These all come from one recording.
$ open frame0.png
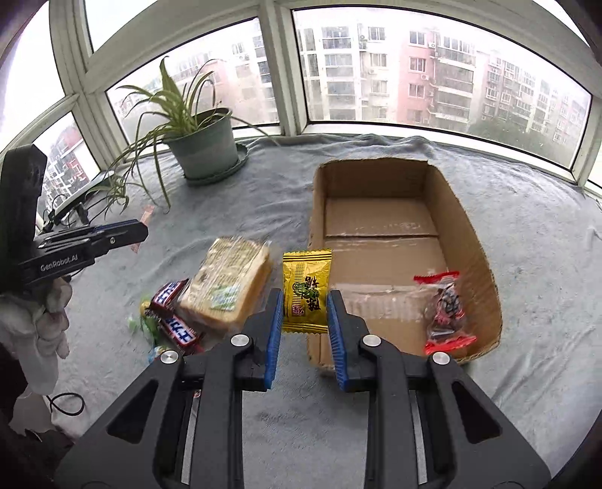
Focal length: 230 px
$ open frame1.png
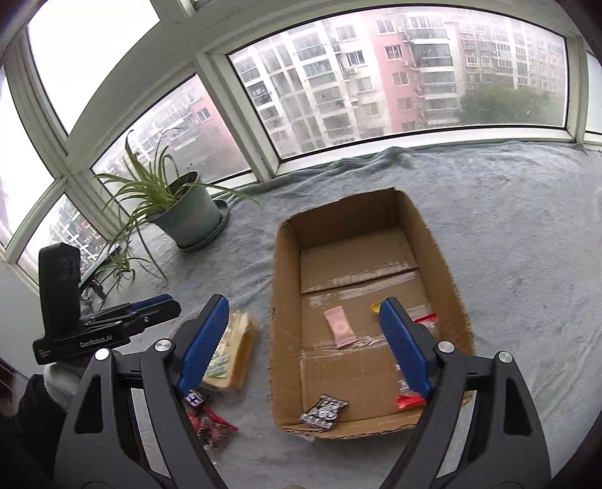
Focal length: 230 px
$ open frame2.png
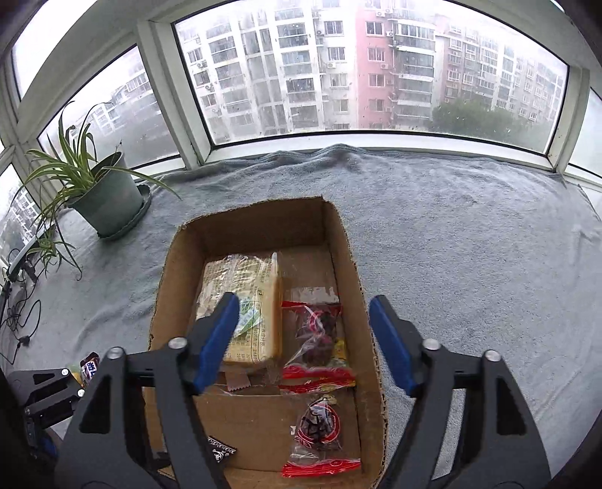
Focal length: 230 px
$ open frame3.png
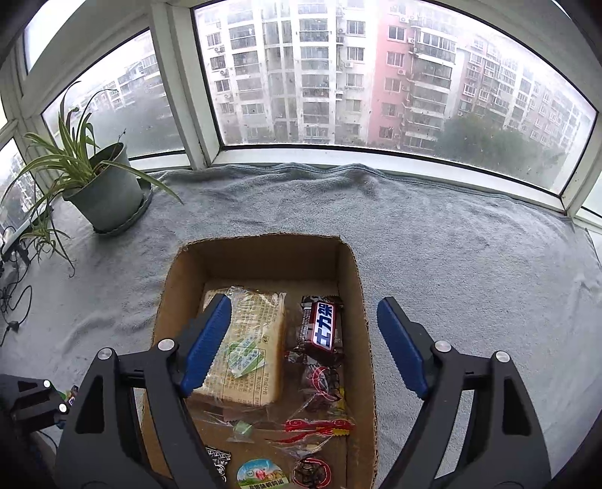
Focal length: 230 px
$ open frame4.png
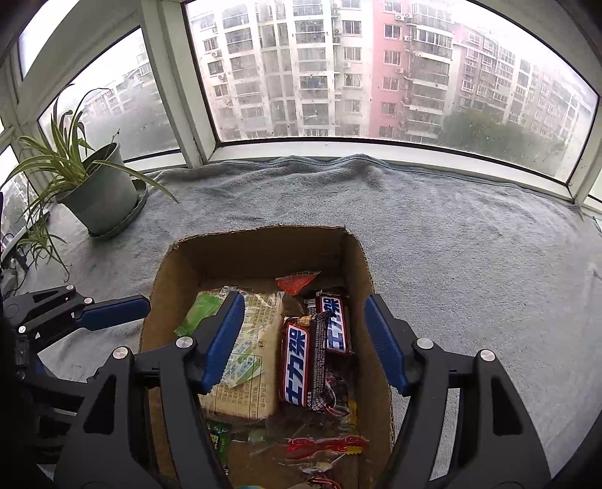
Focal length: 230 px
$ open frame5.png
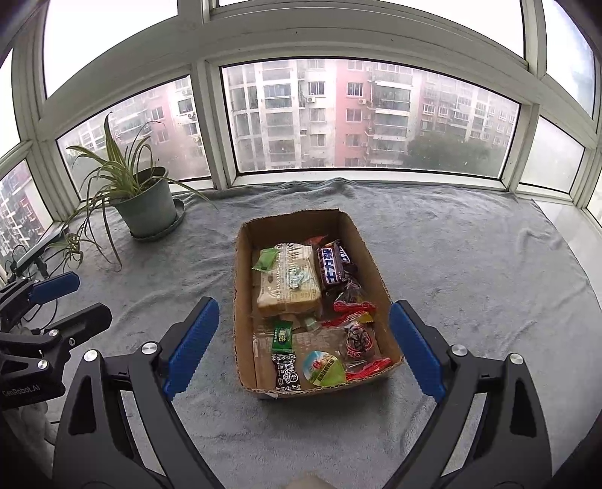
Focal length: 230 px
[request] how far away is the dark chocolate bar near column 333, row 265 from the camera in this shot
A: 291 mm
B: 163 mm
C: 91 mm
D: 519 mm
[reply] A
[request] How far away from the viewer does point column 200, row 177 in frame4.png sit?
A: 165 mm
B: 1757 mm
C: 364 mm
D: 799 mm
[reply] C
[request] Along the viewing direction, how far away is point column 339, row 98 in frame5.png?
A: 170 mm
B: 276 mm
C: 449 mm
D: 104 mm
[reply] C
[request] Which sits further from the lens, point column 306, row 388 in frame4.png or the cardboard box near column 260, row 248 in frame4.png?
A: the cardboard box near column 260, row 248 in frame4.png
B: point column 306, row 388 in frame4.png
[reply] A
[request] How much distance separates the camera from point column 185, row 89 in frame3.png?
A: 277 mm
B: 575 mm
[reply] A
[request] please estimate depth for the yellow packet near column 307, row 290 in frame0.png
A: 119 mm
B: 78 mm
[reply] A
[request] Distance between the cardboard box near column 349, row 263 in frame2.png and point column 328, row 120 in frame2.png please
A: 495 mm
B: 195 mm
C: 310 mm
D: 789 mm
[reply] C
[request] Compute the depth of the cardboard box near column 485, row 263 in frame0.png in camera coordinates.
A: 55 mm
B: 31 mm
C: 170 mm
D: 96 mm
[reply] C
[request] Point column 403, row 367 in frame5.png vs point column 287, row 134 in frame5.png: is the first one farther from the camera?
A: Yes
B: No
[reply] B
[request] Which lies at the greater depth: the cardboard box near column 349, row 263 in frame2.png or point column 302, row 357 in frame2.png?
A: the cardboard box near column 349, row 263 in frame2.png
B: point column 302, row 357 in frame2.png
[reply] A
